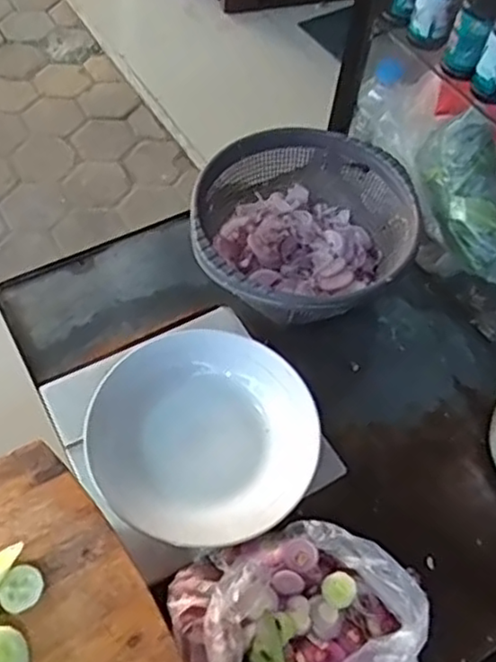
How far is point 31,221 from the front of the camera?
202.8cm

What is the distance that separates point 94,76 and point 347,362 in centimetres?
212.9

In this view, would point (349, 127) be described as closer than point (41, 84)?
Yes

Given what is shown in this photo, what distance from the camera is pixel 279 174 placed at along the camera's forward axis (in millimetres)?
857

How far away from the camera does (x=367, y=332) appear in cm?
79.7

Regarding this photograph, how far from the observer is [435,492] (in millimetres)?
708

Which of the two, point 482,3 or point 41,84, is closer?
point 482,3

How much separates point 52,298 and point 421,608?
511 mm

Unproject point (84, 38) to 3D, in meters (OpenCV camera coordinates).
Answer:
(-0.652, -1.170, 2.680)

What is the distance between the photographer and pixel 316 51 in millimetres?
2712

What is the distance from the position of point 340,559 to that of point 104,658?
227 millimetres

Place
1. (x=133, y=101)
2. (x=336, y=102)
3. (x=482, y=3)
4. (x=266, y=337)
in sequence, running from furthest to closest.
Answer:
(x=133, y=101), (x=336, y=102), (x=266, y=337), (x=482, y=3)

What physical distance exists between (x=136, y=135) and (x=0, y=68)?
25.95 inches

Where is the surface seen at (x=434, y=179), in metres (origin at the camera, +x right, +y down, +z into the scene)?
(0.216, -0.176, 0.797)

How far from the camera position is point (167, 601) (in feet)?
1.997

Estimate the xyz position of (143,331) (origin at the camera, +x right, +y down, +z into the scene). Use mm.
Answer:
(-124, 0, 817)

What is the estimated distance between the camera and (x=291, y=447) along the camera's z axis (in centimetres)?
69.8

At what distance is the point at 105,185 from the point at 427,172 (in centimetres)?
152.1

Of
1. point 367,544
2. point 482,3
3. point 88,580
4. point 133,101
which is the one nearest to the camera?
point 88,580

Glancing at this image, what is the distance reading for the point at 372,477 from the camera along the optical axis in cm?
71.4

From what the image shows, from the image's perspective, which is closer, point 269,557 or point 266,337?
point 269,557

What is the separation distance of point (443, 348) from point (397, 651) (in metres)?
0.351

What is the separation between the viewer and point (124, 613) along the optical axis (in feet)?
1.572
